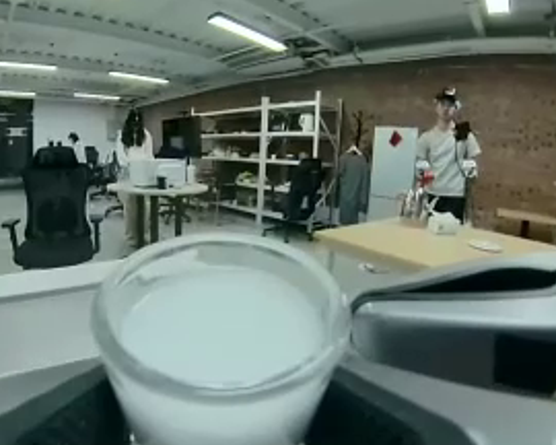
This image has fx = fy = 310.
Less than 2m from the camera: is that where pixel (229, 40) is? No.
Estimate depth: pixel (417, 196). (in metres) Number only. 1.42
What's the depth to pixel (87, 46)? (in metres) Number only. 3.48
What distance is pixel (478, 36) from the camera at? (in metres) Number only. 2.66
the camera and pixel (56, 112) less than 7.9m apart? Yes.
does pixel (419, 66) exceed 7.1m in distance from the camera No.
Tell me how far it is between pixel (56, 112) and pixel (87, 46). (in metres) Number only. 1.26
